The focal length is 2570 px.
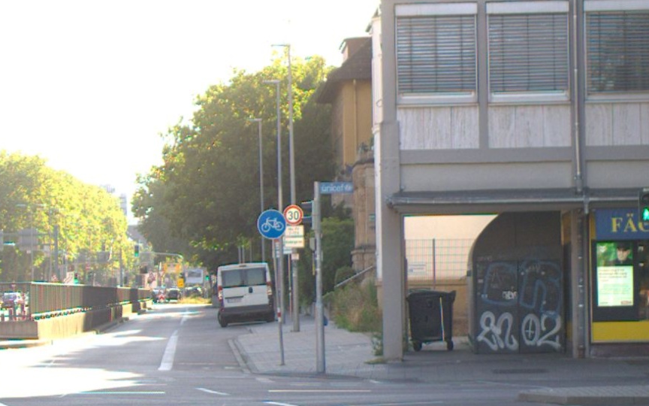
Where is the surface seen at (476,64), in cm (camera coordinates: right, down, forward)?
(291, -264, 4983)

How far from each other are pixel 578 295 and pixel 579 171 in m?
3.98

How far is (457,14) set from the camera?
49.8 meters

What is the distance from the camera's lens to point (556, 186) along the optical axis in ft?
164

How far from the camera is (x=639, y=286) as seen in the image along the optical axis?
49.7 metres

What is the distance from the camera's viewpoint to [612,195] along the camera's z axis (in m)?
47.9

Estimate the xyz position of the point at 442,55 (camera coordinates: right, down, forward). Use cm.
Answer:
(227, -282, 4989)

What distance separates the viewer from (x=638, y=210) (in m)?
48.1

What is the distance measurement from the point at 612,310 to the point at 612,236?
140 cm

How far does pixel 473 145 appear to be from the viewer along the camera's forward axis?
164 feet

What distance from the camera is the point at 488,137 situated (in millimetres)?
49872

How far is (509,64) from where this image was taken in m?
49.8

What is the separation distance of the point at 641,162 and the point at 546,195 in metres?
2.72

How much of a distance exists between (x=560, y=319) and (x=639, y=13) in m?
6.83

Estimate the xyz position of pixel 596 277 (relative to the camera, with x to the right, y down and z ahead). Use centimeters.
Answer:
(519, 143, 4966)

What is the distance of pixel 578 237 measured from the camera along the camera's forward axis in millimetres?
54175
